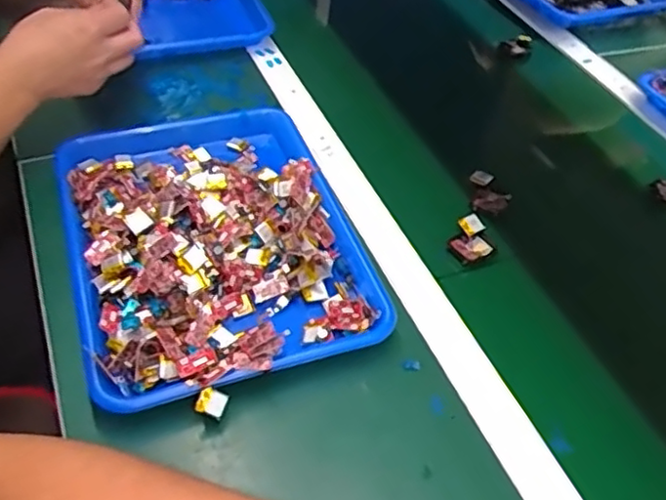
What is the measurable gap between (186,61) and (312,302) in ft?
1.313

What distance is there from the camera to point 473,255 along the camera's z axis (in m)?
0.622

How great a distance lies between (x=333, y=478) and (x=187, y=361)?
13.9 cm

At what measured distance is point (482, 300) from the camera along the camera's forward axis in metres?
0.613

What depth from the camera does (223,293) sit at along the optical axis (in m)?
0.545

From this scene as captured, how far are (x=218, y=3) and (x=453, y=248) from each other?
566mm

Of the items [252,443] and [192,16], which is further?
[192,16]

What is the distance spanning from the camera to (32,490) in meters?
0.381

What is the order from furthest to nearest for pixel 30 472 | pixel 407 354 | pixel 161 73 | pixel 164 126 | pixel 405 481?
pixel 161 73 → pixel 164 126 → pixel 407 354 → pixel 405 481 → pixel 30 472

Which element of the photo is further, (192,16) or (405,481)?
(192,16)

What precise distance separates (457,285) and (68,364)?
439 millimetres

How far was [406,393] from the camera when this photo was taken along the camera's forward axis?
521mm

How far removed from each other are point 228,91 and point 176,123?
12.3 centimetres

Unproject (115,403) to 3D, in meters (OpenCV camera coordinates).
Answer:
(-0.158, 0.112, 0.470)

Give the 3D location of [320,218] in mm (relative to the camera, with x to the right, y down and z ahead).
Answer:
(-12, -30, 613)

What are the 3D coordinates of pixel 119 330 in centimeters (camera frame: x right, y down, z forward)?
(-16.8, 6.3, 50.9)

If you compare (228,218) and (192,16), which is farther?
(192,16)

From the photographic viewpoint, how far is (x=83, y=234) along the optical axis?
1.861ft

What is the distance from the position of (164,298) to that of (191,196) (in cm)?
10.7

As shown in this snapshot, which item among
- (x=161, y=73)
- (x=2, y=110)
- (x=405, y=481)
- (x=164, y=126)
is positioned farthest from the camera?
(x=161, y=73)

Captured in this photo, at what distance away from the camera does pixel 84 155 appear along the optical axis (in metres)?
0.669

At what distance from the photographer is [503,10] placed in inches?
39.53

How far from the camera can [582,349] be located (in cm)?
60.2
